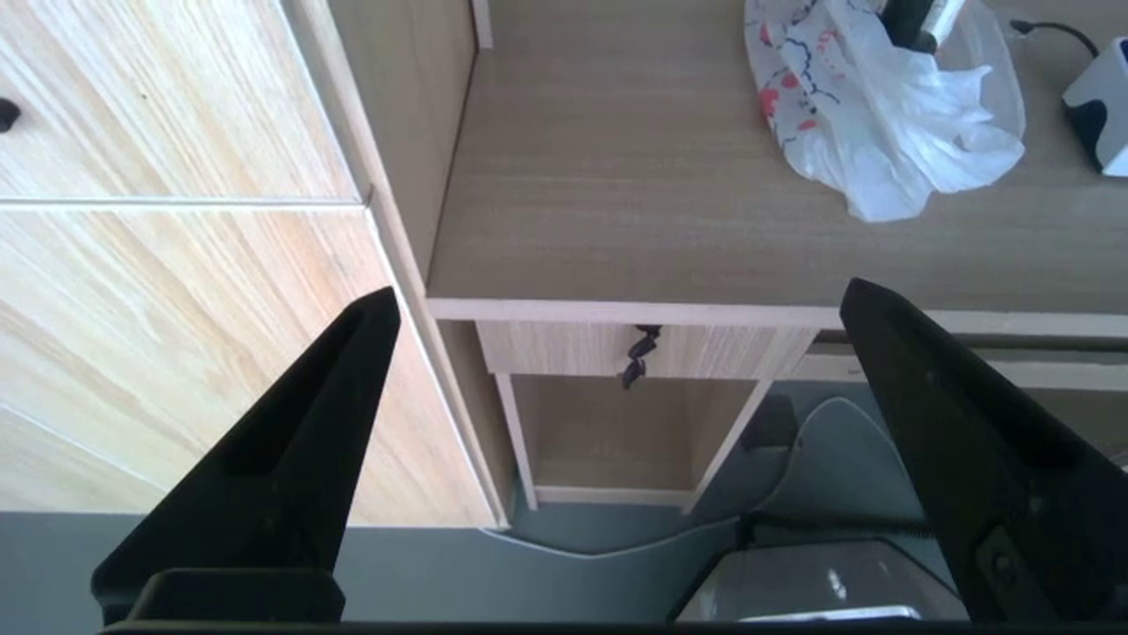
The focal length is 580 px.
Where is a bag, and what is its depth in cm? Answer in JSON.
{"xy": [894, 129], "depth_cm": 41.5}
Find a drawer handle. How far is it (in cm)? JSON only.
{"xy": [644, 346], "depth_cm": 46.1}
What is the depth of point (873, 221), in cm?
47.2
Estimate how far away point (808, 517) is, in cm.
101.9
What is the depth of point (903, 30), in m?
0.437
